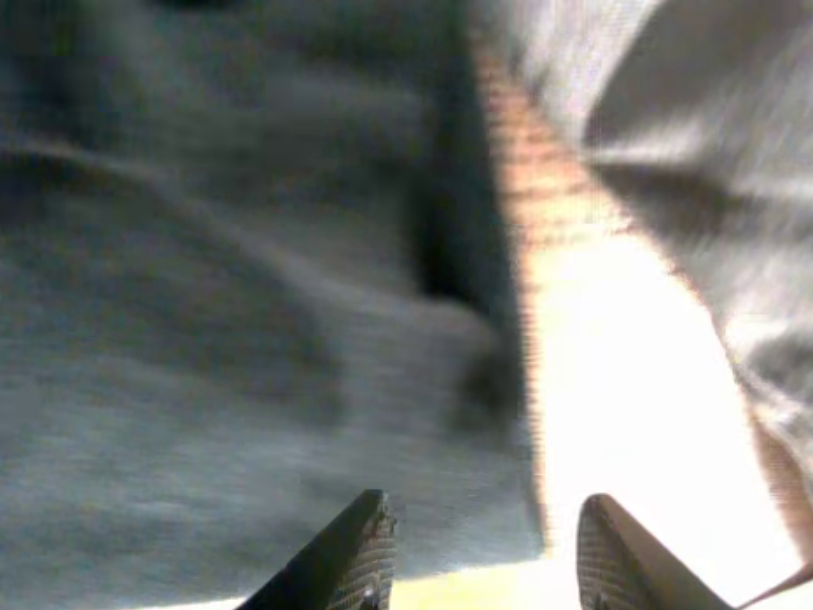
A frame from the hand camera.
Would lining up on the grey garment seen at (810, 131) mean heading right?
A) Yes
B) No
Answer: A) Yes
